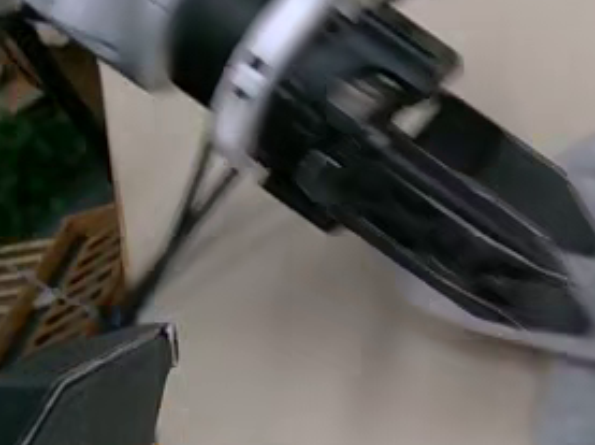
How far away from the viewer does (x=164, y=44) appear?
24.6cm

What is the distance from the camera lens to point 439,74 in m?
0.213

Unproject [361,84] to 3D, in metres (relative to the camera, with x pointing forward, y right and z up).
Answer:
(0.211, 0.016, 0.034)

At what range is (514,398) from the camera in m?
0.248

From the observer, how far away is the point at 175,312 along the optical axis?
359 mm

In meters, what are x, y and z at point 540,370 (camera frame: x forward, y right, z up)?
(0.250, 0.074, -0.046)

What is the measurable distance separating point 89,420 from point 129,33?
0.185 m

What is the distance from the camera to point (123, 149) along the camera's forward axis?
1.614ft

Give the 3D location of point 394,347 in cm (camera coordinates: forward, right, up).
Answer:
(28.9, 3.3, -4.3)

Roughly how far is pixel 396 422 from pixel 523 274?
0.247 feet

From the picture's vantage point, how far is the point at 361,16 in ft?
0.717

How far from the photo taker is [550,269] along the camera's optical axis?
0.706 ft

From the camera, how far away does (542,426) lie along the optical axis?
0.236 meters

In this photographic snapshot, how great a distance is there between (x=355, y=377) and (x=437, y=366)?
3.0 cm

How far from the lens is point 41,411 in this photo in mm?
72
